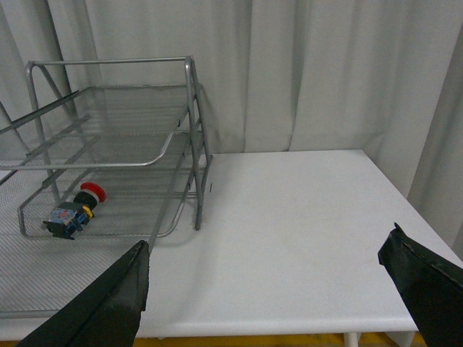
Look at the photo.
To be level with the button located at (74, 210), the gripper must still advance 11.5 in.
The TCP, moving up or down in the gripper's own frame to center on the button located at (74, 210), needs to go 8.0 in down.
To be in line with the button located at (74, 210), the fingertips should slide 10.2 in to the left.
